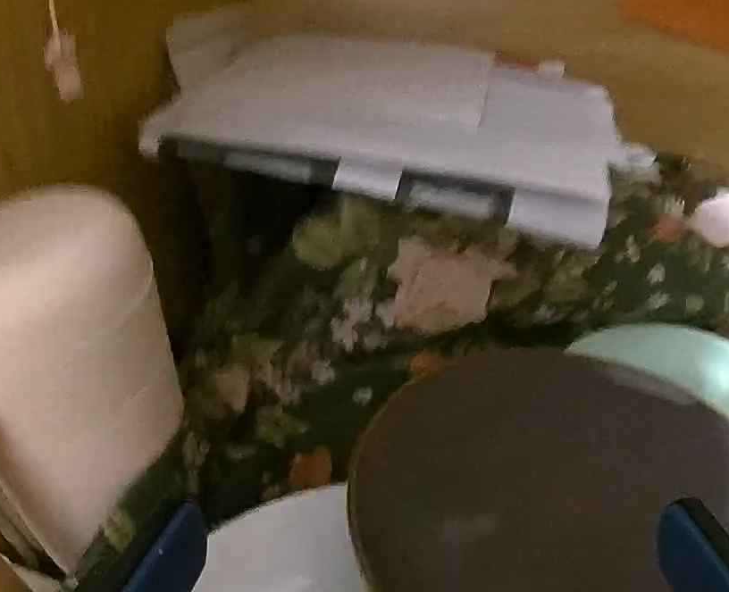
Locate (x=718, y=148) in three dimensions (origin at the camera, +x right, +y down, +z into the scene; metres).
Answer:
(0.257, -0.116, 0.334)

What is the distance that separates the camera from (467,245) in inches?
10.01

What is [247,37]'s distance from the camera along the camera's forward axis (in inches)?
13.14

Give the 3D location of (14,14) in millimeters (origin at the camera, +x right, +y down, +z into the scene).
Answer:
(-127, -102, 147)

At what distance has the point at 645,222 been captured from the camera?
10.13 inches

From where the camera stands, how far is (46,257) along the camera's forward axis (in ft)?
0.421

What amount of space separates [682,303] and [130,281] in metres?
0.287

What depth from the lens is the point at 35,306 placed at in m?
0.121

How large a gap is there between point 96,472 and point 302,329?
147 millimetres

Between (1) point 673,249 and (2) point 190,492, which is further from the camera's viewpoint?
(1) point 673,249

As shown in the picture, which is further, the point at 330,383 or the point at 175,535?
the point at 330,383

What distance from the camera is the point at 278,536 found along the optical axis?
0.185 m

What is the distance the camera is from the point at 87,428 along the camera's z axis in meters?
0.140

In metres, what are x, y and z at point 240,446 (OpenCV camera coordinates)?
(-0.056, 0.066, 0.235)

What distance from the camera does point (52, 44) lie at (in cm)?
16.8

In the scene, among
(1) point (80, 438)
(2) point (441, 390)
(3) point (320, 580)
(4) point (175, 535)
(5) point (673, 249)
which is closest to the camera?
(4) point (175, 535)

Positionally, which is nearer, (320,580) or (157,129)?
(320,580)

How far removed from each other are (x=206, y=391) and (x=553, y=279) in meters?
0.173

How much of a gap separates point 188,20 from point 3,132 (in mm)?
153

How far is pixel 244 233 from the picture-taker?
32.6 cm

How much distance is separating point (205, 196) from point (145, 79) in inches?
3.53

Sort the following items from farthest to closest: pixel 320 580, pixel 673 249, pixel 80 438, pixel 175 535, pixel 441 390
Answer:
pixel 673 249
pixel 441 390
pixel 320 580
pixel 80 438
pixel 175 535

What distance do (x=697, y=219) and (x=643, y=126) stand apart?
0.090 meters
